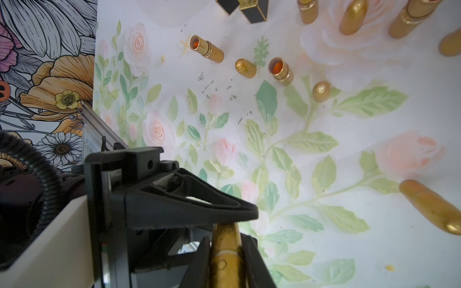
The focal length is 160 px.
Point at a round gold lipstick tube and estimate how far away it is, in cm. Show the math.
Pixel: (207, 49)
Opposite edges: (190, 39), (223, 58)
Size in the image = sqrt((223 - 190)^2 + (58 - 39)^2) = 38 px
True size ≈ 5.7 cm
Distance = focal length * true size / size in the image = 160 * 5.7 / 38 = 24.0 cm
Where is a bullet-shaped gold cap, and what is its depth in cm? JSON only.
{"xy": [351, 23], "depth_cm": 15.8}
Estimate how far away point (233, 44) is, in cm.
24.3
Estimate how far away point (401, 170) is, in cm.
17.5
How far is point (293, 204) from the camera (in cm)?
24.0
